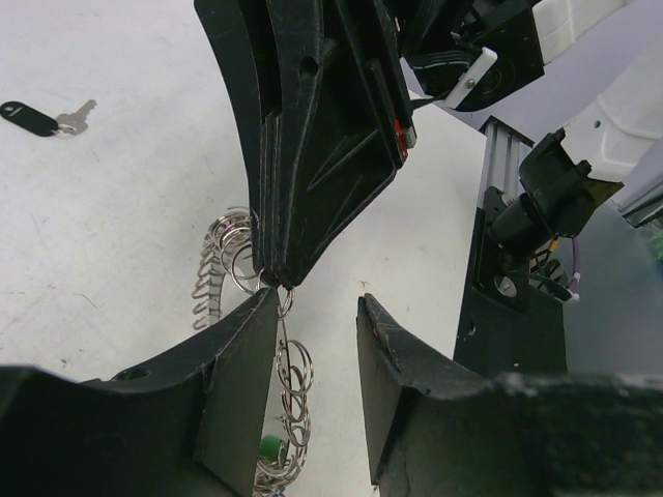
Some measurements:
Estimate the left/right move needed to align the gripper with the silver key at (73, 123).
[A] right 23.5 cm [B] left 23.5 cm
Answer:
[B] left 23.5 cm
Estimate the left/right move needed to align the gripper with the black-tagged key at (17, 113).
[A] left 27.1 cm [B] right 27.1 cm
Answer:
[A] left 27.1 cm
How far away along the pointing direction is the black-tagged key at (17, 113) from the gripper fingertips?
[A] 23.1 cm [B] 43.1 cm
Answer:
[A] 23.1 cm
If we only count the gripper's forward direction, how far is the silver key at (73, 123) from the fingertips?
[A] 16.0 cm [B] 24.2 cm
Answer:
[B] 24.2 cm
